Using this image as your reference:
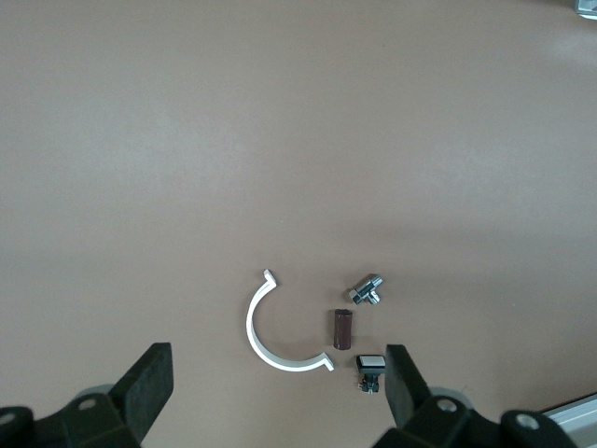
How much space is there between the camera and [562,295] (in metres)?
0.630

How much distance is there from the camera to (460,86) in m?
0.576

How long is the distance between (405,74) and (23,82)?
1.921 ft

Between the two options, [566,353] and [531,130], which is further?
[566,353]

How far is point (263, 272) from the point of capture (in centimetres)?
59.5

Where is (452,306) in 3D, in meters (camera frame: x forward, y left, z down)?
(0.620, -0.261, 0.135)

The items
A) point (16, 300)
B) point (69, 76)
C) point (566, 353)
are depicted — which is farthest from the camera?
point (566, 353)

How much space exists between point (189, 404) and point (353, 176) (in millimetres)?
475

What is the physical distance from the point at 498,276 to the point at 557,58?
14.48 inches

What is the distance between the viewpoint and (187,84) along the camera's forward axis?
0.554 m

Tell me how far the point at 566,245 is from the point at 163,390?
0.701m

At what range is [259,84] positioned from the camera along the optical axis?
22.04 inches

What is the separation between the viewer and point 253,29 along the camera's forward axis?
1.803 feet

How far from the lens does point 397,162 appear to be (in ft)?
1.922

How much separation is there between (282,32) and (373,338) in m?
0.518

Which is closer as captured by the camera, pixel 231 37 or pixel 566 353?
pixel 231 37

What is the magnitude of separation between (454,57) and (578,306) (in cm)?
48.4

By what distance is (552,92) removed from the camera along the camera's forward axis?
1.923 feet

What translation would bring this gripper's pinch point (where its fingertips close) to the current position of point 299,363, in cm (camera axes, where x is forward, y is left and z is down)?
(44.5, -0.8, 16.7)

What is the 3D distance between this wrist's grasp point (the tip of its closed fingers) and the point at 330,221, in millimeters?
437

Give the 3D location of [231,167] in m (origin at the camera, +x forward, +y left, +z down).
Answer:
(0.573, 0.110, -0.096)

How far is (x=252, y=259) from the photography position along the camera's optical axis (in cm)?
59.2

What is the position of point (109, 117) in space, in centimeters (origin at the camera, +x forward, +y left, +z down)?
(55.4, 29.6, -17.1)

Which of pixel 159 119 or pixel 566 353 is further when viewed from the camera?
pixel 566 353

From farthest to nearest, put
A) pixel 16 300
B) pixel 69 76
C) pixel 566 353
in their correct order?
pixel 566 353 > pixel 16 300 > pixel 69 76

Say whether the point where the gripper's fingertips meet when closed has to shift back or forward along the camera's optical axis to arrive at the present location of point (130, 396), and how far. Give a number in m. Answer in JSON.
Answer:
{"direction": "back", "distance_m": 0.049}

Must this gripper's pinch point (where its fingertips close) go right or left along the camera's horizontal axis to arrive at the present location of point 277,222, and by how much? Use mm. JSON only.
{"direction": "left", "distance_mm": 28}
